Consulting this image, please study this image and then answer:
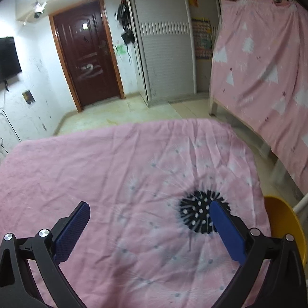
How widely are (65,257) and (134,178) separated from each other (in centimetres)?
12.1

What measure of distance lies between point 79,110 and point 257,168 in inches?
106.89

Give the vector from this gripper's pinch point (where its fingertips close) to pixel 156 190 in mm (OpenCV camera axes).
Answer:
(6, -3, 29)

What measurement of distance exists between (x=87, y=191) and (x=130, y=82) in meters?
2.503

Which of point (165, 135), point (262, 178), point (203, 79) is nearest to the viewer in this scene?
point (165, 135)

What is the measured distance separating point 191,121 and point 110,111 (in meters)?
2.090

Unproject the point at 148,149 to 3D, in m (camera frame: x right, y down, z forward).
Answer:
(-0.009, -0.007, 0.207)

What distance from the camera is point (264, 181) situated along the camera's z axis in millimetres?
919

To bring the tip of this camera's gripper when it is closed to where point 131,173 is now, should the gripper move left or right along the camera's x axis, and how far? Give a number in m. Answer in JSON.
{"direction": "left", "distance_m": 0.024}

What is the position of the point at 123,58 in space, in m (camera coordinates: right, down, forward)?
(-0.482, -1.566, 1.959)

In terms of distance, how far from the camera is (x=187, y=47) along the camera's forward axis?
1556mm

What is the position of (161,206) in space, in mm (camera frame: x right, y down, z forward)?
(8, 53, 141)

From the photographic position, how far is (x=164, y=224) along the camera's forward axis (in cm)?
12.6

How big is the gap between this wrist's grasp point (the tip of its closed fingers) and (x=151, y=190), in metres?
0.030

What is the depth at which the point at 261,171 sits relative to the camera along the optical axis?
0.980 meters

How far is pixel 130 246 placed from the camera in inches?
4.39

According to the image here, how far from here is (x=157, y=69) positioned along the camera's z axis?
1.706 meters

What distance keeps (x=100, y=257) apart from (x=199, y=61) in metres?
2.323

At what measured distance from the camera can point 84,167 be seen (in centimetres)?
19.4

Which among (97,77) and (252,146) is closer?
(252,146)

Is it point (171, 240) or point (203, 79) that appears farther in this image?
point (203, 79)

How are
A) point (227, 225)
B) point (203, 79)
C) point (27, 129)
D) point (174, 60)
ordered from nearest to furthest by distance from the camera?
1. point (227, 225)
2. point (27, 129)
3. point (174, 60)
4. point (203, 79)

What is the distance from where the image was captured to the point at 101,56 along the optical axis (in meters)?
1.867

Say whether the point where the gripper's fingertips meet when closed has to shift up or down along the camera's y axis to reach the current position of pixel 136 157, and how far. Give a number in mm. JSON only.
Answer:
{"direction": "up", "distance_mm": 38}

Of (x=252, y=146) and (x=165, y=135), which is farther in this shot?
(x=252, y=146)

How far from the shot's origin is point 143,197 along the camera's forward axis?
15.1cm

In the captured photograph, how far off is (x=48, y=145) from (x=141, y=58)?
69.33 inches
